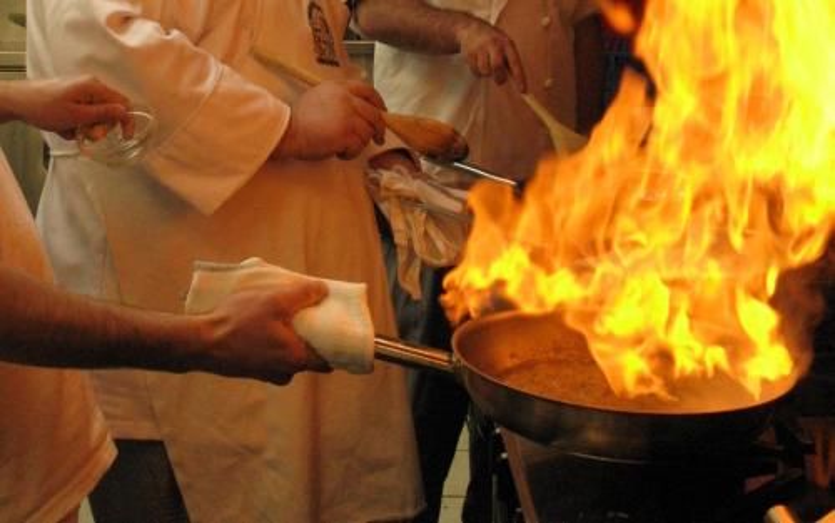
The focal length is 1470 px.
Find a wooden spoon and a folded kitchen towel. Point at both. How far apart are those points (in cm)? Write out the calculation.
Wooden spoon: pixel (399, 122), depth ≈ 171.5 cm
Folded kitchen towel: pixel (313, 323), depth ≈ 127.5 cm
Difference across the image ≈ 22.7 cm
Depth difference = 171.5 - 127.5 = 44.0 cm
Straight-line distance = √(difference across the image² + depth difference²) = √(22.7² + 44.0²) = 49.5 cm
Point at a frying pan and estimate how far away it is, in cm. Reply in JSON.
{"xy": [573, 420], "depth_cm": 116.0}
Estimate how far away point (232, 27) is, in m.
1.656
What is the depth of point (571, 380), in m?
1.345
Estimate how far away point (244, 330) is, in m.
1.292
